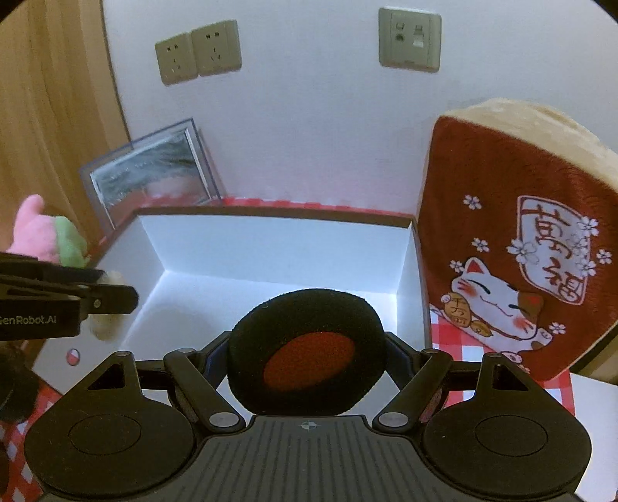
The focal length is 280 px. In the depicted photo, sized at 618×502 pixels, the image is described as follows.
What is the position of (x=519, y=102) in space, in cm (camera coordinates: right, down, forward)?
(24.7, -19.4, 22.8)

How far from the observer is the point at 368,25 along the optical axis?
0.280 metres

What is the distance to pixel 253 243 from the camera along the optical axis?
326mm

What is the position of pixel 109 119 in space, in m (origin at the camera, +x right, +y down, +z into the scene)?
(-0.407, -0.303, 0.427)

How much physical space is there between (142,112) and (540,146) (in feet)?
2.073

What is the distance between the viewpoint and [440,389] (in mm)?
73

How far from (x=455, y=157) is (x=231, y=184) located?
421mm

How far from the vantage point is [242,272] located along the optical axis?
14.35 inches

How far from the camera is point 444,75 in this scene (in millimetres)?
299

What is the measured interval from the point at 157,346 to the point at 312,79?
0.419 metres

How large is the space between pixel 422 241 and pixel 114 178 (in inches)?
18.06

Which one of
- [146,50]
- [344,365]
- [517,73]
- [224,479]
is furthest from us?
[146,50]

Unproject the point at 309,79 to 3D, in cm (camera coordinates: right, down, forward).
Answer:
(0.2, -27.5, 35.9)

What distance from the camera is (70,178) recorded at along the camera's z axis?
37.8cm

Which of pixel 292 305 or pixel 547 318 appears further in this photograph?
pixel 547 318

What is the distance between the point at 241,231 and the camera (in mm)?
316

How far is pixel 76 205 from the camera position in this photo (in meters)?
0.406

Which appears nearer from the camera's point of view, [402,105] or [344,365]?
[344,365]

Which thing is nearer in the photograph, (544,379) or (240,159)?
(544,379)

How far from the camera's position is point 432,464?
4.2 centimetres

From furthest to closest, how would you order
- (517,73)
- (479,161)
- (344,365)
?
1. (517,73)
2. (479,161)
3. (344,365)

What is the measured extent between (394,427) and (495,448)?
24 mm

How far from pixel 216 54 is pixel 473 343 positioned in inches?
21.45
